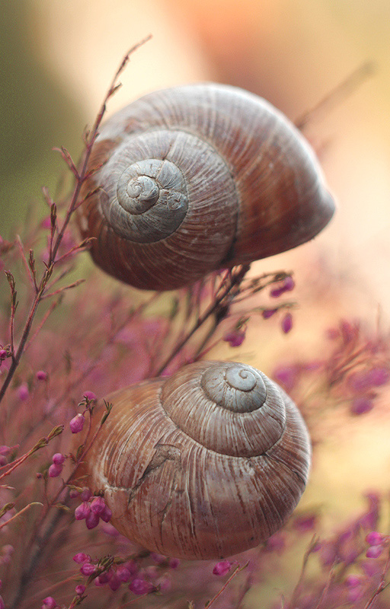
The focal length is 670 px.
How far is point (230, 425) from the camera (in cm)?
9.2
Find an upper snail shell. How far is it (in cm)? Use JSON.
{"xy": [199, 186], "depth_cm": 9.9}
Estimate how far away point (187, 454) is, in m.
0.092
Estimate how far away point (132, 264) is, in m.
0.102
